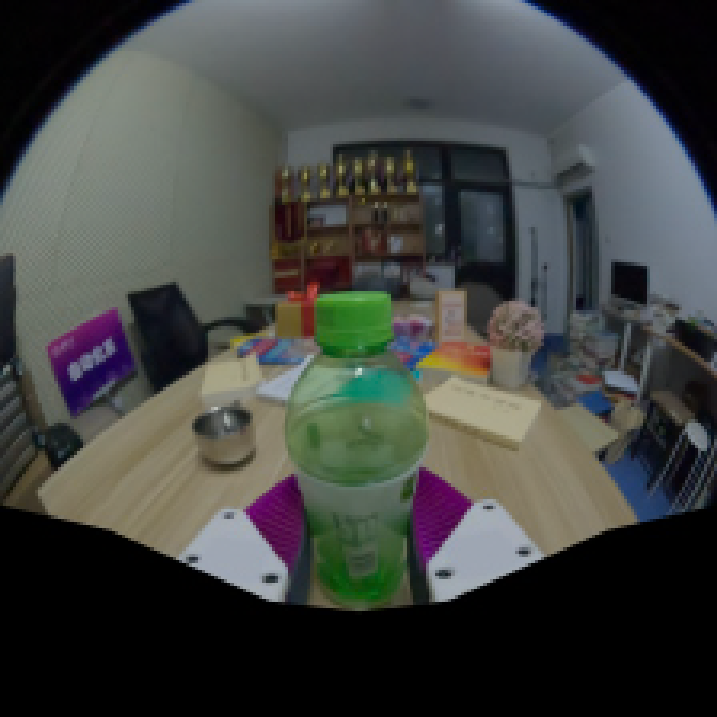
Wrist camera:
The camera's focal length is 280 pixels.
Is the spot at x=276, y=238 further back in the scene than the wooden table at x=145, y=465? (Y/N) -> Y
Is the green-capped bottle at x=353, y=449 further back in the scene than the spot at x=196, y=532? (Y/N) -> N
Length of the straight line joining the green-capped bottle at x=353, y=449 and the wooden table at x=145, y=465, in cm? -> roughly 37.2 centimeters
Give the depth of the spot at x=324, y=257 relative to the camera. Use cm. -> roughly 316.1 centimeters
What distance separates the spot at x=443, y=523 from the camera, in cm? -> roughly 8.8 centimeters
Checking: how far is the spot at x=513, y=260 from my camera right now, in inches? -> roughly 119.9 inches
